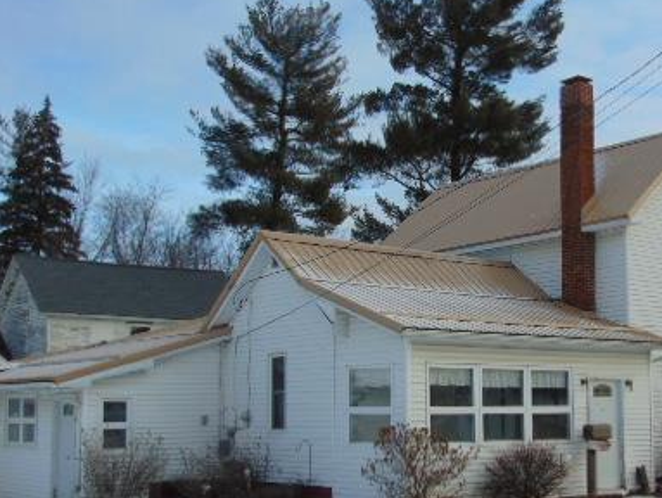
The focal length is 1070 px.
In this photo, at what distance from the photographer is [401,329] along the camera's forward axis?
55.6ft

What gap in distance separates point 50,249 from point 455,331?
3763 cm

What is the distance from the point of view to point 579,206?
22.9 metres

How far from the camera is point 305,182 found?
4291cm

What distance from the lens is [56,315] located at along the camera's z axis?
118 ft

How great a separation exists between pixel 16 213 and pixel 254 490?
116 feet

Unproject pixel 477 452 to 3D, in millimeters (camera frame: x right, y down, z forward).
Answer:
(2527, 3499, 18148)

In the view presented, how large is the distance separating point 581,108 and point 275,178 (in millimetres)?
20532

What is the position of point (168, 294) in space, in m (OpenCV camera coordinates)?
(-5.92, 1.69, 39.63)

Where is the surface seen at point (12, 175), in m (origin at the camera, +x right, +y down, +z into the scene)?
(-15.07, -3.45, 52.42)

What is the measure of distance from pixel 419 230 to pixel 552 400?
10165 mm

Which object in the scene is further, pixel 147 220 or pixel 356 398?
pixel 147 220

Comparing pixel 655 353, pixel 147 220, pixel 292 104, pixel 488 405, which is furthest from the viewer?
pixel 147 220

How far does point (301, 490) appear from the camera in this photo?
1932 centimetres

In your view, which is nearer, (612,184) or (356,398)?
(356,398)

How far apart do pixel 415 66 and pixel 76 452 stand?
83.9 ft

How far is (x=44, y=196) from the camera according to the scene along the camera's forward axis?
52.4 meters

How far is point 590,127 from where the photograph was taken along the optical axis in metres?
23.8

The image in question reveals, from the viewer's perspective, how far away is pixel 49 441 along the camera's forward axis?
20.9 metres

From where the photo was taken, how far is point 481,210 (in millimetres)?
27381

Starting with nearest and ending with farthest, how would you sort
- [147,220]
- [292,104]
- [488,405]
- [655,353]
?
[488,405], [655,353], [292,104], [147,220]

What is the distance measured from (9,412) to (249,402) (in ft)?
17.7
